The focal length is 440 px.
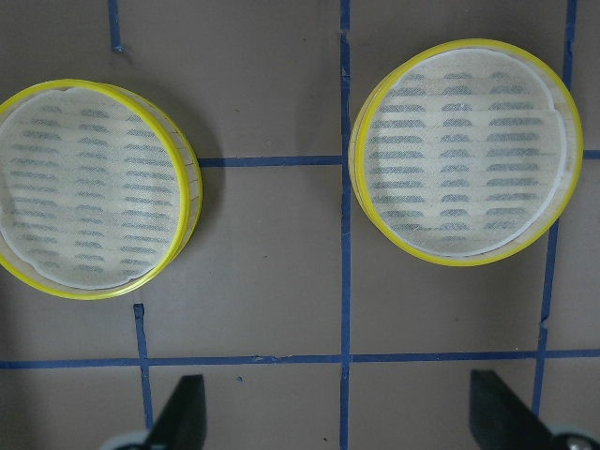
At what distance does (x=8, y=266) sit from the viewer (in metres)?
0.448

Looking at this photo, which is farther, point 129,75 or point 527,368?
point 527,368

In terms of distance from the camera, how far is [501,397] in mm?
125

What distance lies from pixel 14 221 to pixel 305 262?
31.6 centimetres

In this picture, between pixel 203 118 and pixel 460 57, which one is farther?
pixel 203 118

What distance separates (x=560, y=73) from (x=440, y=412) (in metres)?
0.413

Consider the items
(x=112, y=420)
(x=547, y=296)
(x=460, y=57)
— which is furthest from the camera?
(x=112, y=420)

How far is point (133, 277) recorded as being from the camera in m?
0.472

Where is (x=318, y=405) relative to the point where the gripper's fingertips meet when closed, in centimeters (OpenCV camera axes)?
(0.8, 16.4, 37.6)

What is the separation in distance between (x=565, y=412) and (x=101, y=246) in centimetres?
58.4

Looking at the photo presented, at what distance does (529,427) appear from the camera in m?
0.111

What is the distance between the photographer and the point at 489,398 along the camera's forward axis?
131 mm

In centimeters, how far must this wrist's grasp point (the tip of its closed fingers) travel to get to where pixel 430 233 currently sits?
33.6

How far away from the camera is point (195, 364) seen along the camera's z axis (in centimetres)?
52.7

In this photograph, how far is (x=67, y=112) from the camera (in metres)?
0.441

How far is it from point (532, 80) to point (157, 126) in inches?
14.41

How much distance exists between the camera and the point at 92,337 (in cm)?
52.2

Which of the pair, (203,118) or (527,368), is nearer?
(203,118)

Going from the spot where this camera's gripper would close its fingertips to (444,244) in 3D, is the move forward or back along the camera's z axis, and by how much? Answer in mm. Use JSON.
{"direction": "forward", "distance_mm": 309}

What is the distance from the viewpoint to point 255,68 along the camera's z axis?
46.1cm

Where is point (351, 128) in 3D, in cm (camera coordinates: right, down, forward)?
(5.3, -10.4, 47.4)

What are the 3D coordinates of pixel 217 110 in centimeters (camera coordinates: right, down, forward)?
(-9.0, -12.4, 46.9)

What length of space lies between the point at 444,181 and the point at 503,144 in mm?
70

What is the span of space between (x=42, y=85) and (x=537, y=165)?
497mm

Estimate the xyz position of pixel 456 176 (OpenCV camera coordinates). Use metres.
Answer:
(0.162, -0.051, 0.458)

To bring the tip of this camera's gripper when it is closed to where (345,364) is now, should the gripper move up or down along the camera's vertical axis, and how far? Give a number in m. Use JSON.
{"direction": "down", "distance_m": 0.110}

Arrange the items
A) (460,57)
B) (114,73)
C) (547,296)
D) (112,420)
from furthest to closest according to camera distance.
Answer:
(112,420)
(547,296)
(114,73)
(460,57)
